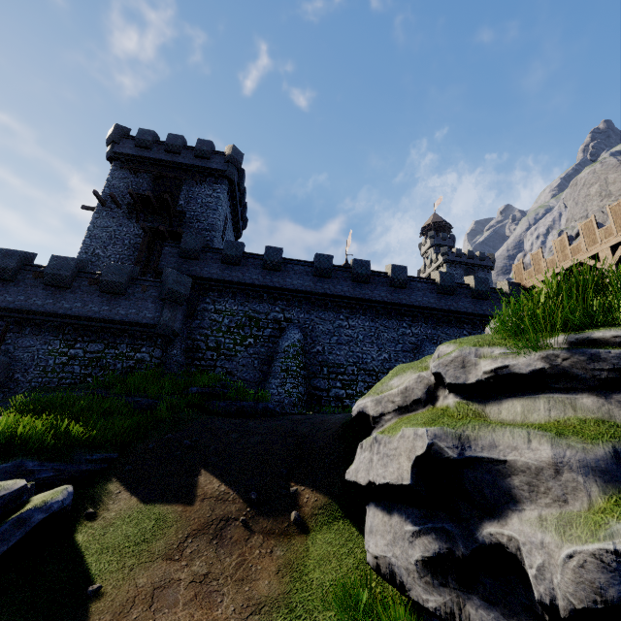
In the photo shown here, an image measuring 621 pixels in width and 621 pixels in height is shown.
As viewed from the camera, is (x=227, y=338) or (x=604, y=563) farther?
(x=227, y=338)

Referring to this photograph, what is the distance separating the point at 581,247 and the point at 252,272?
891 inches

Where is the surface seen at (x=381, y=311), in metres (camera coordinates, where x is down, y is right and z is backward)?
(0.11, 5.54, -24.11)

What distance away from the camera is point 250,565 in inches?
277

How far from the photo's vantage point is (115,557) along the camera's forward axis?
21.7ft

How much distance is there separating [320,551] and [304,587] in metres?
0.99

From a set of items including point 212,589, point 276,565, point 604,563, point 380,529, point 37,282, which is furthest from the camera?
point 37,282

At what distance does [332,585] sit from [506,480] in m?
4.95

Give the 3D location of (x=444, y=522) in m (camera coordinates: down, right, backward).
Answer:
(3.10, 1.97, -4.55)

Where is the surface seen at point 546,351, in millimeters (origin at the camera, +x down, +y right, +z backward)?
(619, 3549, -4664)

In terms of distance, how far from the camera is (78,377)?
17016mm

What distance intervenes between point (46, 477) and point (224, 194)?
80.9 feet

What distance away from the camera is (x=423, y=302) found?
80.0ft

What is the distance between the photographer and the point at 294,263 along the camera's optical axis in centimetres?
2375

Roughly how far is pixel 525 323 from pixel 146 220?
27.8 metres

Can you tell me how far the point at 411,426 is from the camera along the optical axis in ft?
16.6

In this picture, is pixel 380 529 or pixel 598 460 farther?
pixel 380 529

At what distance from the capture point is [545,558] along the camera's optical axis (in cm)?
341

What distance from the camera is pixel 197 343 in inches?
838

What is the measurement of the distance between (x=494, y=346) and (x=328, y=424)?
27.0 ft

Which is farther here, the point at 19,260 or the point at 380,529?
the point at 19,260

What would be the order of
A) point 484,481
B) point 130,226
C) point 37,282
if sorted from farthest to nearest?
1. point 130,226
2. point 37,282
3. point 484,481

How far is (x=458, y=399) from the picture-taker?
556 centimetres
